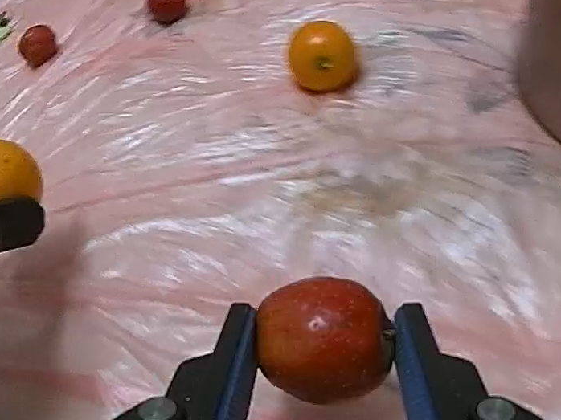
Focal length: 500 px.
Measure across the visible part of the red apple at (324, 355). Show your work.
Physical size ≈ 2.9 cm
Edges: (316, 277), (330, 403)
Size in the image = √((330 - 316)² + (403 - 277)²) = 127 px
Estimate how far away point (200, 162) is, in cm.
23.6
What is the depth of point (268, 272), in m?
0.190
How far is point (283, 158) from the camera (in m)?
0.231
